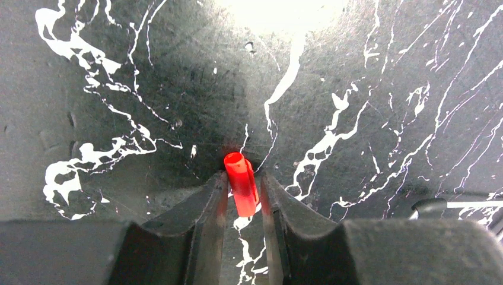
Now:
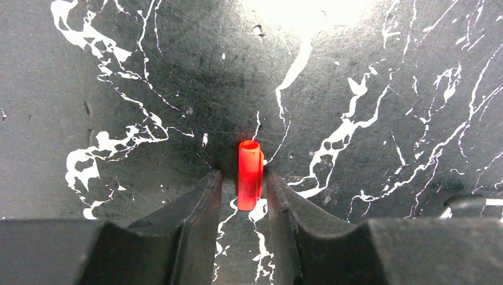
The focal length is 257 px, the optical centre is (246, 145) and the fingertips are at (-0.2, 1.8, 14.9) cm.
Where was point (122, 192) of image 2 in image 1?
[105, 204]
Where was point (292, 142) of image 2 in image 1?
[278, 153]
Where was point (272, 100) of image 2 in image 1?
[261, 113]
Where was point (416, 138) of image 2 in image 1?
[389, 149]
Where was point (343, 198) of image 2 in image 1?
[324, 204]
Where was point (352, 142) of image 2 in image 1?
[333, 153]
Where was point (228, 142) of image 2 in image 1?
[216, 153]
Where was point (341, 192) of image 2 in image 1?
[321, 199]
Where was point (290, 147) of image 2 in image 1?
[276, 158]
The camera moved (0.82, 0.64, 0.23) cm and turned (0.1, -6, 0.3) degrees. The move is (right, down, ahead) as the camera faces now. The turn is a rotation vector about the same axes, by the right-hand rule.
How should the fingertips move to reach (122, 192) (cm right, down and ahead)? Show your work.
Same point in image 1: (105, 204)
Lens distortion: small
Corrected for the turn = (105, 204) rotated by (-0.1, 6, -0.3) degrees = (138, 202)
Shift in x = 138 - 122 = 16 px
Pixels from centre = 138 - 246 = -108 px
Depth = (focal length * move right - pixels from centre * move ahead) / shift = (257 * 0.82 - (-108) * 0.23) / 16 = (210.74 - (-24.84)) / 16 = 235.58 / 16 = 14.7 cm
Right of the camera = (x - centre x) * depth / focal length = (122 - 246) * 14.7 / 257 = -7.1 cm
Down from the camera = (y - centre y) * depth / focal length = (192 - 145) * 14.7 / 257 = 2.7 cm
From the fingertips = (right, down, depth) - fingertips = (-7.1, 2.7, 14.7) - (-0.2, 1.8, 14.9) = (-6.9, 0.9, -0.2) cm
Is that point where the fingertips would close? no
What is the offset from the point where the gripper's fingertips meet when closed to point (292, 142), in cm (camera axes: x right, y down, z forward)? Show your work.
Same point in image 1: (278, 153)
Lens distortion: small
Corrected for the turn = (278, 153) rotated by (-0.1, 6, -0.3) degrees = (306, 153)
Shift in x = 306 - 292 = 14 px
Pixels from centre = 306 - 246 = 60 px
Depth = (focal length * move right - pixels from centre * move ahead) / shift = (257 * 0.82 - 60 * 0.23) / 14 = (210.74 - 13.8) / 14 = 196.94 / 14 = 14.1 cm
Right of the camera = (x - centre x) * depth / focal length = (292 - 246) * 14.1 / 257 = 2.5 cm
Down from the camera = (y - centre y) * depth / focal length = (142 - 145) * 14.1 / 257 = -0.2 cm
From the fingertips = (right, down, depth) - fingertips = (2.5, -0.2, 14.1) - (-0.2, 1.8, 14.9) = (2.7, -2.0, -0.8) cm
Is that point where the fingertips would close? no
